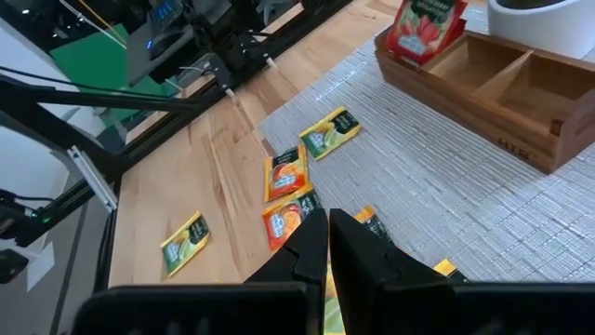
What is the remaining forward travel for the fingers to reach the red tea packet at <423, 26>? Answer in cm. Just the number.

28.1

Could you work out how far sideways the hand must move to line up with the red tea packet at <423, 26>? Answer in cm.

right by 12.5

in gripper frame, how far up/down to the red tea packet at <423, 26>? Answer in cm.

up by 8.9

